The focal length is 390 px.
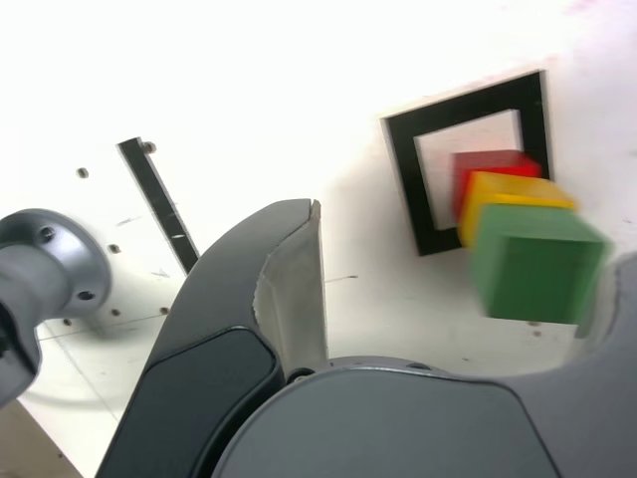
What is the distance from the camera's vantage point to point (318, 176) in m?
0.277

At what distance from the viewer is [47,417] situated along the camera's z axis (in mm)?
447

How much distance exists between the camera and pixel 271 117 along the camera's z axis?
26.3cm

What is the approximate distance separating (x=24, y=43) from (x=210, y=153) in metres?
0.144

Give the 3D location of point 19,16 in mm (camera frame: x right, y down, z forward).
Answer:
(-197, -148, 257)

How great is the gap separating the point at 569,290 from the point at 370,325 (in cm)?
18.4

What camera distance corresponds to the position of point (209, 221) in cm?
30.5

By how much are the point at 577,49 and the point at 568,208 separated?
0.111 meters

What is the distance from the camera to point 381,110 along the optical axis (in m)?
0.252

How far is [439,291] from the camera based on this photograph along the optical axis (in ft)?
0.998

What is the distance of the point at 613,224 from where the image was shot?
0.263 meters

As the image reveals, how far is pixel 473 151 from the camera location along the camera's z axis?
25.5cm

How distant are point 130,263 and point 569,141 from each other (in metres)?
0.343

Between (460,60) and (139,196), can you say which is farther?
(139,196)

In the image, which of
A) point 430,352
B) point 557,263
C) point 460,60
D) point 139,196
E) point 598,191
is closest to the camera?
point 557,263

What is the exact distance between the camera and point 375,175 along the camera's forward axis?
0.271 meters

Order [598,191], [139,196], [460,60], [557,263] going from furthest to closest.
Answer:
[139,196]
[598,191]
[460,60]
[557,263]

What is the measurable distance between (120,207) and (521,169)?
0.288 meters

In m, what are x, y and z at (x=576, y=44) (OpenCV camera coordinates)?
(0.151, -0.112, 0.222)

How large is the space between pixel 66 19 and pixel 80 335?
279 millimetres

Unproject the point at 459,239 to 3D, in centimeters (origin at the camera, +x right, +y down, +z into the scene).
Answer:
(10.5, 0.0, 28.3)

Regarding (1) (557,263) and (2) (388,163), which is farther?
(2) (388,163)

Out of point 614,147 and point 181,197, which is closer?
point 614,147
